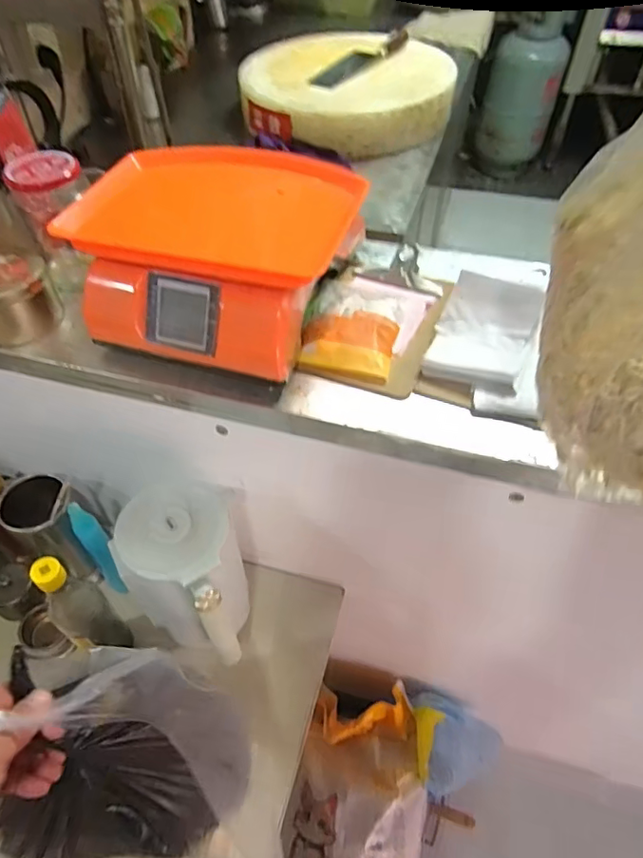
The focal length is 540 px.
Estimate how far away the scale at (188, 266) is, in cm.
56.7
